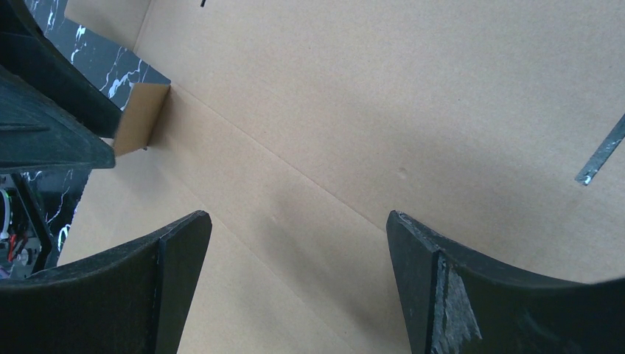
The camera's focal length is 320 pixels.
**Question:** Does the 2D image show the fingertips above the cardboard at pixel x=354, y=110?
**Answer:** No

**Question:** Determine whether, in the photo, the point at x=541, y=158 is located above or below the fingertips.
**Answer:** Above

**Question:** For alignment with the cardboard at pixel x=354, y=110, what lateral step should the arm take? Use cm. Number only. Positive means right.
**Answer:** 3.0

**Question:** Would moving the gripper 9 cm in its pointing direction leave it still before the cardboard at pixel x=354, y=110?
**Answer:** No

